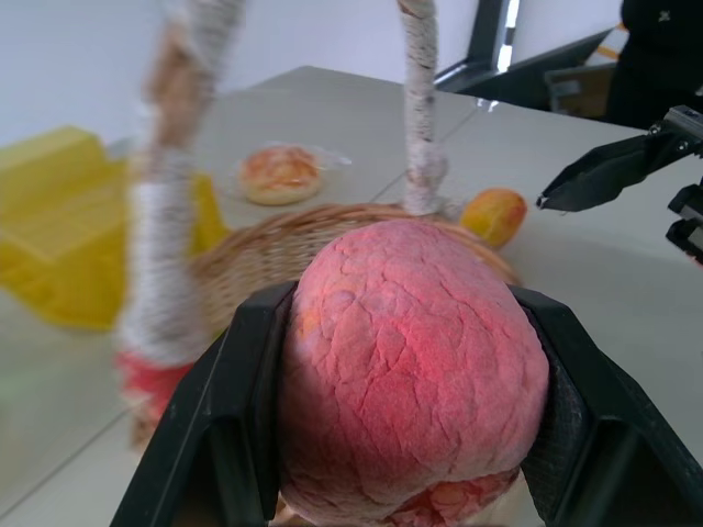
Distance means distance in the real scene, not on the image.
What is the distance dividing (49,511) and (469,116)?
640 millimetres

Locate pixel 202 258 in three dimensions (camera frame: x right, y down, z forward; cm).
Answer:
(-8.7, -0.4, 25.4)

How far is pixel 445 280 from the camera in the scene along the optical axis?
0.242ft

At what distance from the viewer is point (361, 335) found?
6.8cm

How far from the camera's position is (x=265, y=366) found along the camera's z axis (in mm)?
65

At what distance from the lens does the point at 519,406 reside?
0.06m

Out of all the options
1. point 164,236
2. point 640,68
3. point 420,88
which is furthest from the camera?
point 640,68

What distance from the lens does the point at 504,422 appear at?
2.50 inches

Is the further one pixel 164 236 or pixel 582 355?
pixel 164 236

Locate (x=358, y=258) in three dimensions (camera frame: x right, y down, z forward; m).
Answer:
(0.001, -0.001, 0.080)

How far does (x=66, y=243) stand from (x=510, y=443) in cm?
33.2

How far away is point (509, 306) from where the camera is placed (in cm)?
7.4

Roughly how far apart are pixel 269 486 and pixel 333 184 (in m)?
0.43

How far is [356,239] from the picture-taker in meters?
0.09

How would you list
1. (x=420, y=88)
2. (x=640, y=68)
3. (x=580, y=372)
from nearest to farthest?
(x=580, y=372) → (x=420, y=88) → (x=640, y=68)

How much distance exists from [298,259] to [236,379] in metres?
0.24

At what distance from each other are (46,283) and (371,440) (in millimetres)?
326

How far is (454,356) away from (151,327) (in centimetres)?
8.7

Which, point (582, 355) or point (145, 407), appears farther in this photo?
point (145, 407)

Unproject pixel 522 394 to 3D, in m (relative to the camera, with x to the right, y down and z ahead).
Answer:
(0.026, 0.020, 0.065)

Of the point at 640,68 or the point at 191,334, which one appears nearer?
the point at 191,334

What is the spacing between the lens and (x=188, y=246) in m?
0.11

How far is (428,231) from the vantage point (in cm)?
9.0
